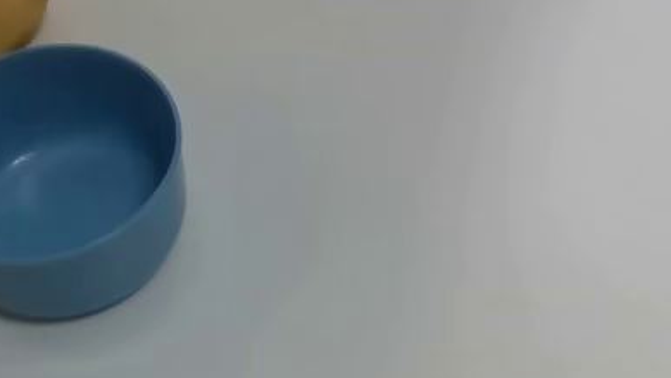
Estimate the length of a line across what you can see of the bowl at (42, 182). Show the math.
Actual size: about 12.3 cm
Edge pixels: (42, 47), (42, 318)
Size in pixels = 318 - 47 = 271 px
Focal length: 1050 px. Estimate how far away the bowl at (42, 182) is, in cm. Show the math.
Distance = focal length * actual size / size in pixels = 1050 * 12.3 / 271 = 47.7 cm
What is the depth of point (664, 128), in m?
0.489
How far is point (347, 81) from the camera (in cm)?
52.4
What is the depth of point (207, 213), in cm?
47.6
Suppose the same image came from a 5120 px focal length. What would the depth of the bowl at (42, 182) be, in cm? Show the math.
Distance = focal length * actual size / size in pixels = 5120 * 12.3 / 271 = 232.4 cm
